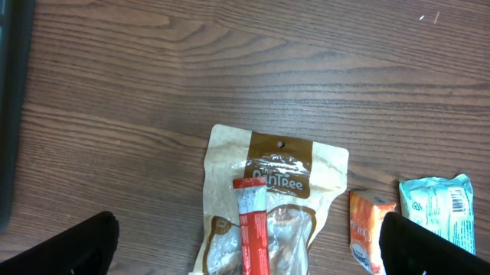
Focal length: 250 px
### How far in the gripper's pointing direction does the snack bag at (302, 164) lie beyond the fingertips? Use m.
0.155 meters

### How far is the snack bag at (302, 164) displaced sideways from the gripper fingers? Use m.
0.060 meters to the right

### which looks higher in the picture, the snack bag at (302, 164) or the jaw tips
the snack bag at (302, 164)

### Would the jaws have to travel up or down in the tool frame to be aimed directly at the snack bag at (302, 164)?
down

